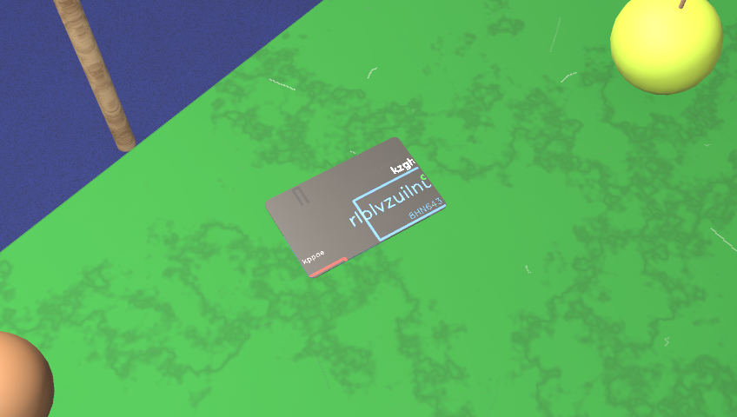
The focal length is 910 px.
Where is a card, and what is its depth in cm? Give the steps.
Pixel: (354, 206)
Edges: (286, 241), (421, 169)
Apparent span = √((421 − 286)² + (241 − 169)²) = 153 px
Physical span ≈ 8.6 cm
Distance = focal length × physical span / apparent span = 910 × 8.6 / 153 = 51.2 cm
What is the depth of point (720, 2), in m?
0.571
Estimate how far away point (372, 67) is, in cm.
54.6
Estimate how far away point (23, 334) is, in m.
0.463
